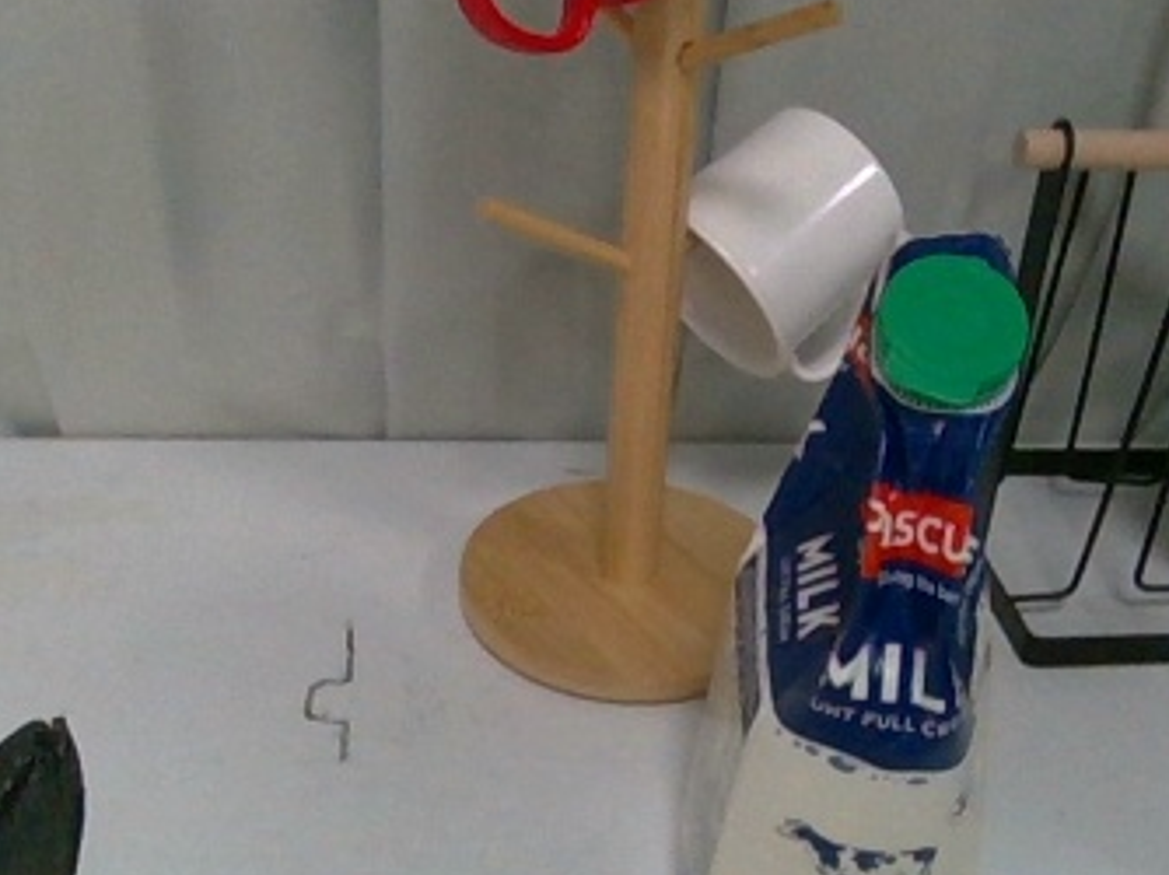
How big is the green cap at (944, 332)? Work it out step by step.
True size ≈ 2.9 cm
Endpoints: (876, 332), (1027, 332)
Apparent size = 1027 - 876 = 151 px
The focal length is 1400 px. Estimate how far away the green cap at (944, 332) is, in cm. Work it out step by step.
Depth = focal length · true size / apparent size = 1400 · 2.9 / 151 = 26.9 cm
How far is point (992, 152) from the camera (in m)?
0.536
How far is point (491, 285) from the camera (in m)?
0.555
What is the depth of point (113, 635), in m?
0.506
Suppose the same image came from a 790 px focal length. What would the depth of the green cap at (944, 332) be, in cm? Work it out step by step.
Depth = focal length · true size / apparent size = 790 · 2.9 / 151 = 15.2 cm
